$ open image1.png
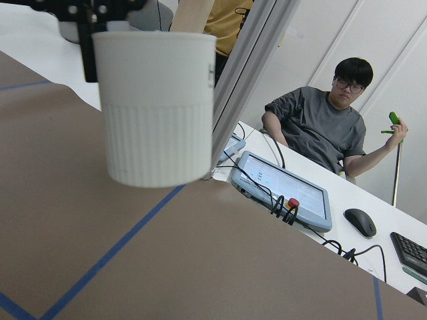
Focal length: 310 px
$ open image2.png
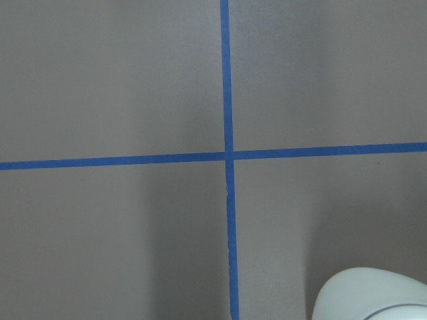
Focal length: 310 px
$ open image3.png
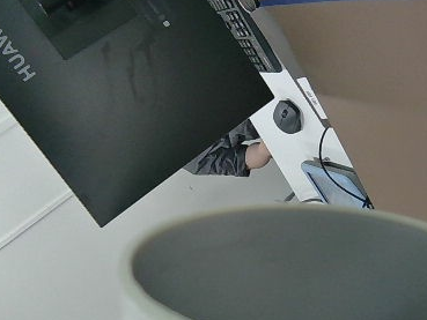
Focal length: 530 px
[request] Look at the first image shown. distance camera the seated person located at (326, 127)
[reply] Around 168.7 centimeters
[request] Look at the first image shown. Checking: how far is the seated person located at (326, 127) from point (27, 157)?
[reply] Around 152.0 centimeters
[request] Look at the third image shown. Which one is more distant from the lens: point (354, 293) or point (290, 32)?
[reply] Point (290, 32)
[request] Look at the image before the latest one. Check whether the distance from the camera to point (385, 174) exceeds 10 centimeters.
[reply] Yes
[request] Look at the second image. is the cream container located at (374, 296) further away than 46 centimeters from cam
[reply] No
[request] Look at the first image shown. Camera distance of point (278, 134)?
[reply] Around 162.0 centimeters
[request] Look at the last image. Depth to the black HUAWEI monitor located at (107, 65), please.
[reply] Around 74.7 centimeters
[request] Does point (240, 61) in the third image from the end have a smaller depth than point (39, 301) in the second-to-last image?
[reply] No
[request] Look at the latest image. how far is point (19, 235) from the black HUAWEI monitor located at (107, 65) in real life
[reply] Around 202.3 centimeters
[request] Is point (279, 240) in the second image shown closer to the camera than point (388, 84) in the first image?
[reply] Yes
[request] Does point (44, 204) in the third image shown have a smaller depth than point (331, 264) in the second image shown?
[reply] No
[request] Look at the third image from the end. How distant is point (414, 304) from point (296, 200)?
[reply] Around 33.5 centimeters
